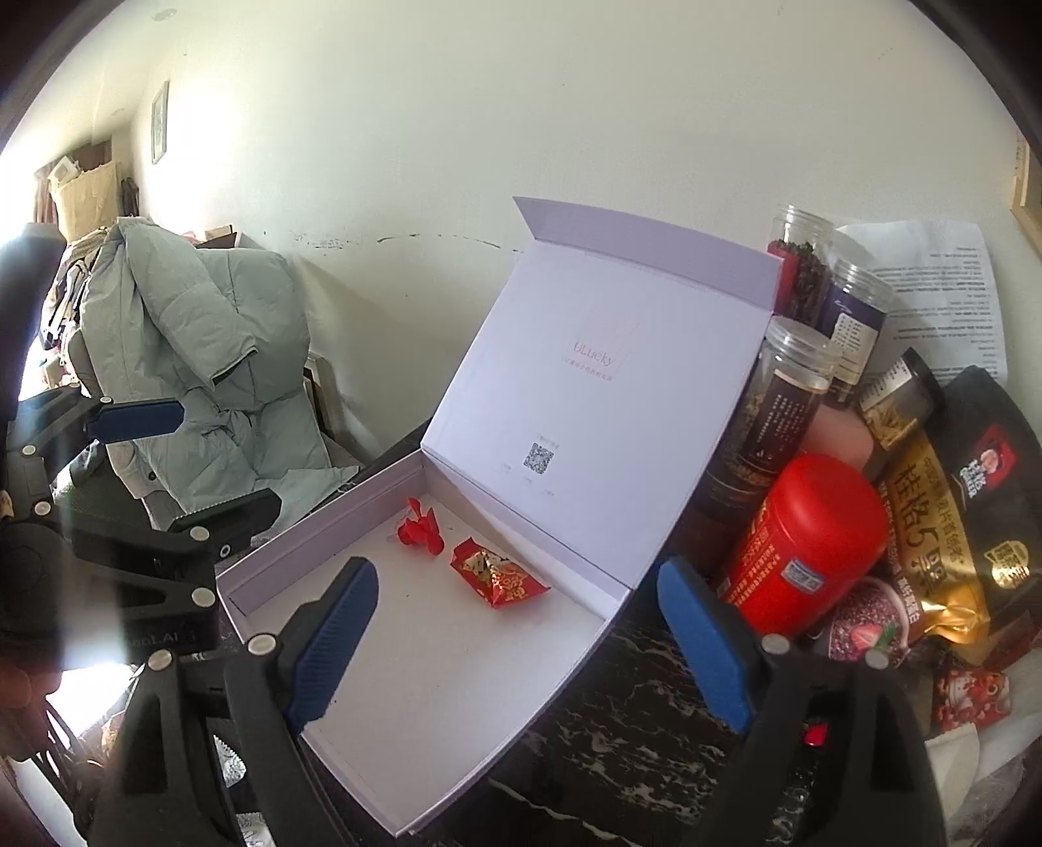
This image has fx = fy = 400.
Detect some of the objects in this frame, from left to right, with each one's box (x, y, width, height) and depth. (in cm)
white cardboard box: [218, 199, 562, 636]; 29.2 cm
red candy wrapper: [397, 498, 48, 57]; 33.5 cm
red candy wrapper: [451, 538, 98, 70]; 29.1 cm
clear plastic jar: [693, 316, 147, 218]; 21.8 cm
red plastic bottle: [717, 454, 171, 184]; 19.4 cm
clear plastic jar: [767, 205, 67, 121]; 24.0 cm

